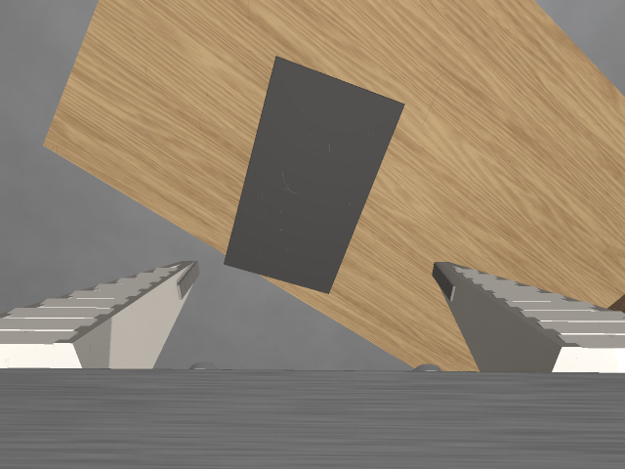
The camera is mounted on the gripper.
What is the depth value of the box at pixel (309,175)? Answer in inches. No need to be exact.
It's 12 in away.
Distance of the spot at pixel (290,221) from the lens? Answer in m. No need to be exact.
About 0.32 m from the camera.
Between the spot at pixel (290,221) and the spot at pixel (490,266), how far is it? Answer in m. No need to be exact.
~0.26 m
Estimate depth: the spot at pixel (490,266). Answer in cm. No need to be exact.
Roughly 38 cm from the viewpoint.
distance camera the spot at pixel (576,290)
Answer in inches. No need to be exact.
About 16 in from the camera.
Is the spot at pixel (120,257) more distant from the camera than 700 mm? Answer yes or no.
No.
